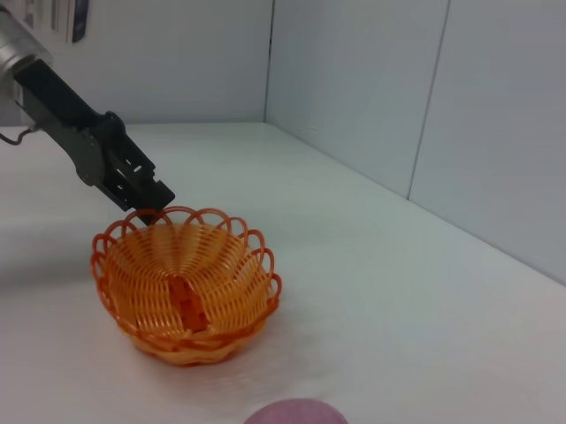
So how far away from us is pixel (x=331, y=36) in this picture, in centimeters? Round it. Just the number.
77

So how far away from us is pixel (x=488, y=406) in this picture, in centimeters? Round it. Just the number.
33

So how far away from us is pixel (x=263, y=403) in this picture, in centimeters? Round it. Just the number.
32

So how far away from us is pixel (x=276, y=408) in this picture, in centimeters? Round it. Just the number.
26

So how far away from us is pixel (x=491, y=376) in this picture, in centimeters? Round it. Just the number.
36

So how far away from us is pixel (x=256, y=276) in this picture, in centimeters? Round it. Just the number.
39

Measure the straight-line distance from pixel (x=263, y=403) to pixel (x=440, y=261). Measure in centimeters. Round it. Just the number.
26

